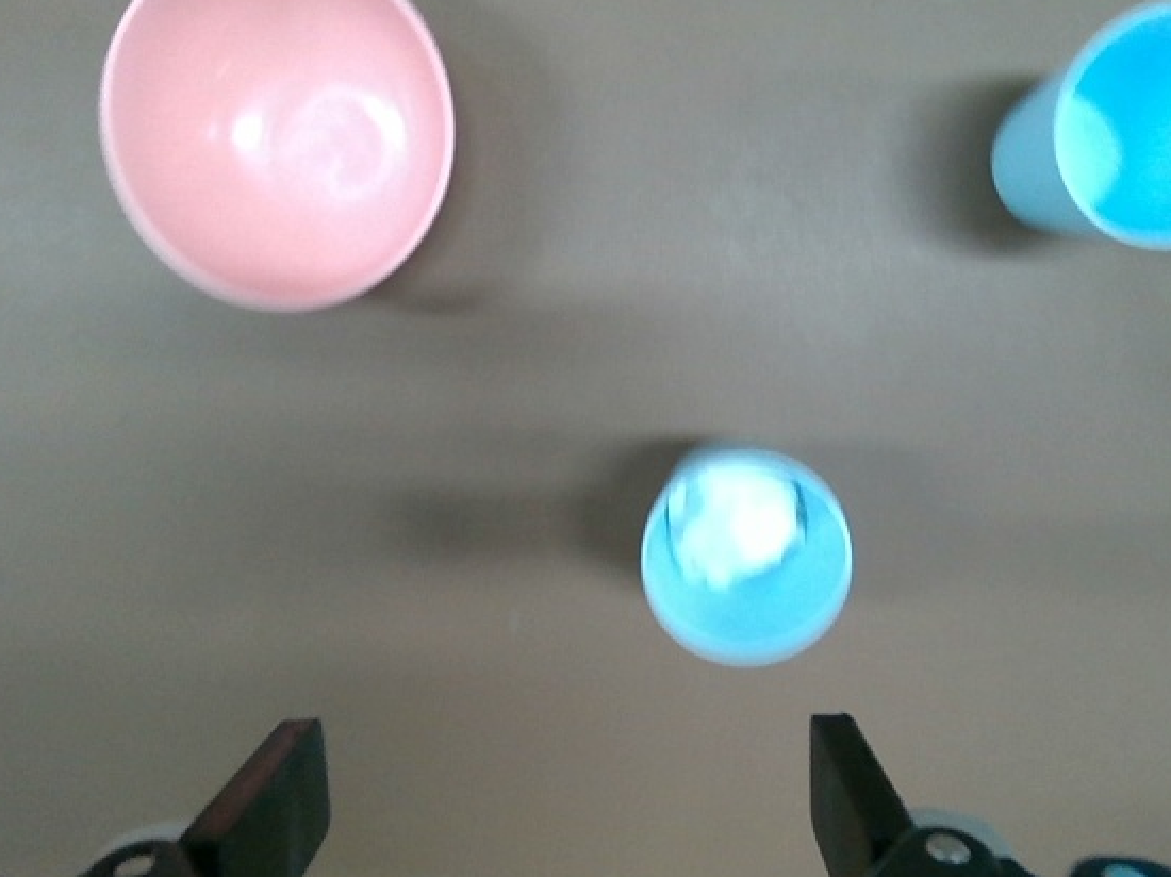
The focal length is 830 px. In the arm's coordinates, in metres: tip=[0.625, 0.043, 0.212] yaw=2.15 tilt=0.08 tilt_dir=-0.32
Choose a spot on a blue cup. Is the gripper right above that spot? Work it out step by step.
Blue cup: pixel (744, 560)
Where the gripper would land: (626, 477)
Error right in the image: about 0.052 m
Error up in the image: about -0.029 m
Image right, in the arm's axes = (cos(yaw), sin(yaw)) = (cos(2.15), sin(2.15)) = (-0.547, 0.837)
Image up, in the arm's axes = (-sin(yaw), cos(yaw)) = (-0.837, -0.547)
Move = error right * image right + error up * image up = 0.052 * (-0.547, 0.837) + (-0.029) * (-0.837, -0.547) = (-0.004, 0.059) m
Goal = tip + move = (0.625, 0.043) + (-0.004, 0.059) = (0.621, 0.102) m
Distance to move = sqrt((-0.004)^2 + 0.059^2) = 0.059 m
Lined up (within 0.02 m)? 0.059 >= 0.02, so no
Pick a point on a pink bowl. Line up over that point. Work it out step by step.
Pink bowl: pixel (275, 105)
Where the gripper would land: (626, 477)
Error right in the image: about -0.143 m
Error up in the image: about 0.163 m
Image right, in the arm's axes = (cos(yaw), sin(yaw)) = (cos(2.15), sin(2.15)) = (-0.547, 0.837)
Image up, in the arm's axes = (-sin(yaw), cos(yaw)) = (-0.837, -0.547)
Move = error right * image right + error up * image up = -0.143 * (-0.547, 0.837) + 0.163 * (-0.837, -0.547) = (-0.058, -0.209) m
Goal = tip + move = (0.625, 0.043) + (-0.058, -0.209) = (0.567, -0.166) m
Distance to move = sqrt((-0.058)^2 + (-0.209)^2) = 0.217 m
Lined up before the move (within 0.02 m)? 0.217 >= 0.02, so no
